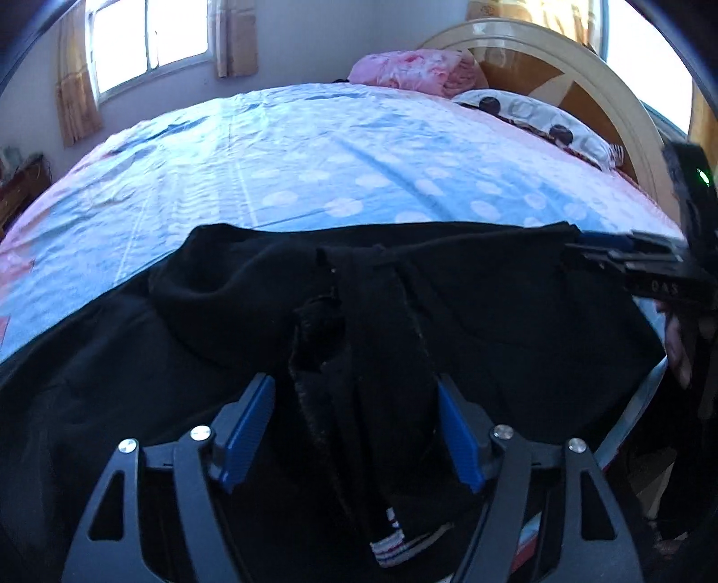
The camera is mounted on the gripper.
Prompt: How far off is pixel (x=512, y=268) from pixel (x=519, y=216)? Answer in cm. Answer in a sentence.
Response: The vector from pixel (x=519, y=216) to pixel (x=512, y=268) has a length of 11.0 cm.

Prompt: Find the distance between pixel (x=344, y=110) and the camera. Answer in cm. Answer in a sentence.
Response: Along the camera's viewing axis, pixel (x=344, y=110) is 47.5 cm out.

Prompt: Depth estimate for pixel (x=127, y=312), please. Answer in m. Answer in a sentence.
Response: From where the picture was taken, pixel (x=127, y=312) is about 0.119 m away.

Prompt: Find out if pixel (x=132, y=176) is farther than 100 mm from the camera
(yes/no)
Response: Yes.

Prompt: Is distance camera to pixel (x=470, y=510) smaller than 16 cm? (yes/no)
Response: Yes.

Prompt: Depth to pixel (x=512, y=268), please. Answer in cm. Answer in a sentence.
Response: The z-distance from the camera to pixel (x=512, y=268) is 15.8 cm.

